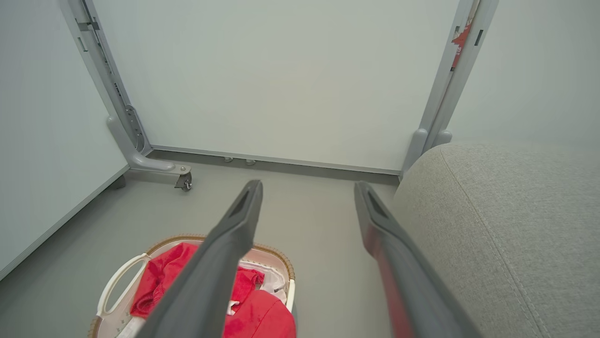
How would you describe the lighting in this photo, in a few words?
Bright, soft and even

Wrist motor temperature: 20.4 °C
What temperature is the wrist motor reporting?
The wrist motor is reporting 20.4 °C.

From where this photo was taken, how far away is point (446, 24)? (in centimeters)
It's about 52 cm away.

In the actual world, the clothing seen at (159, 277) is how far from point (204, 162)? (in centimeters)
Somewhere around 56 cm.

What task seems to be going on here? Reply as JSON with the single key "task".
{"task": "handling laundry in a basket"}

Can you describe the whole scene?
Two dark gripper fingers reach out over a grey floor, with a basket of red and pale fabric items at the lower left. A light grey upholstered piece of furniture stands on the right. White panels in grey metal frames, at least one on a caster, enclose the area.

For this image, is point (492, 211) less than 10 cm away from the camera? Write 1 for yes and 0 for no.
0

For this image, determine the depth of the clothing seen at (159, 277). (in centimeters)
Its depth is about 43 cm.

